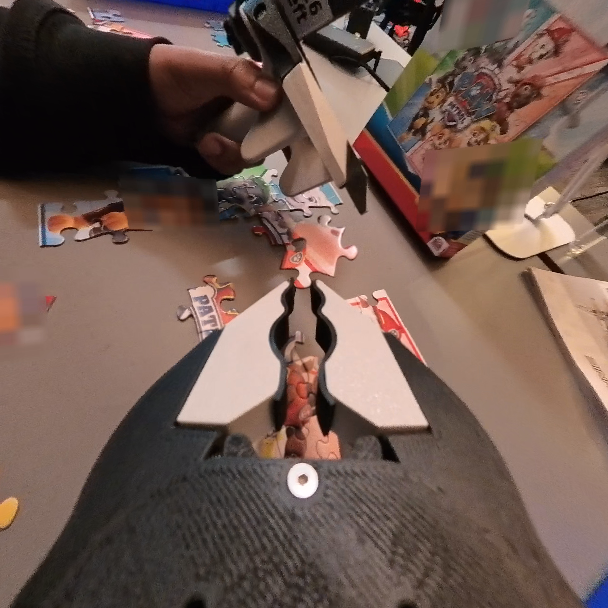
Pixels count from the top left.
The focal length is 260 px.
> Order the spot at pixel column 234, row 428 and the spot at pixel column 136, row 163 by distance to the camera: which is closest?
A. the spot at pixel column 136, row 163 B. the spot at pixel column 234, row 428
B. the spot at pixel column 234, row 428
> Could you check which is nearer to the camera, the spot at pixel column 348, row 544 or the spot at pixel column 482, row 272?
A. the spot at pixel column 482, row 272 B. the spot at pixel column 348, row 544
B. the spot at pixel column 348, row 544
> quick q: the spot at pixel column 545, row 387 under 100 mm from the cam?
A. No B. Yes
A. No
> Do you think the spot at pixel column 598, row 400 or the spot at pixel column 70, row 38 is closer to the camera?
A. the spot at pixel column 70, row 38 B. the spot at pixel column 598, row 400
A. the spot at pixel column 70, row 38
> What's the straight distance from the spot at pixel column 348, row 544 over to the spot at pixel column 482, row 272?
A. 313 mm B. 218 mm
A. 313 mm
